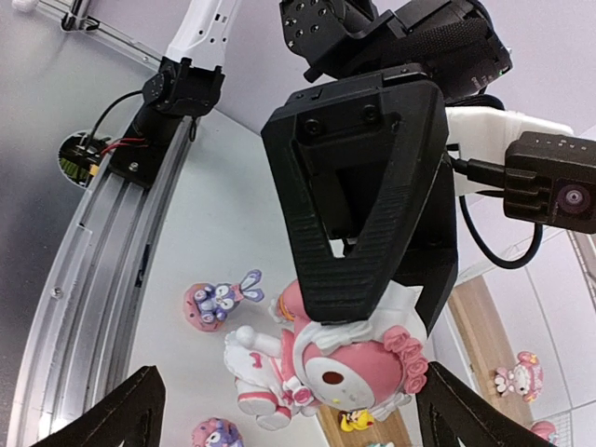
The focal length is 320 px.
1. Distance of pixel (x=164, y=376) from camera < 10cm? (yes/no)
no
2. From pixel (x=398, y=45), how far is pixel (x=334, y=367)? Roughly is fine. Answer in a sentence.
That's roughly 18cm.
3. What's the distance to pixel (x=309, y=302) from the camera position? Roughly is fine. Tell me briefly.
About 8cm from the camera.
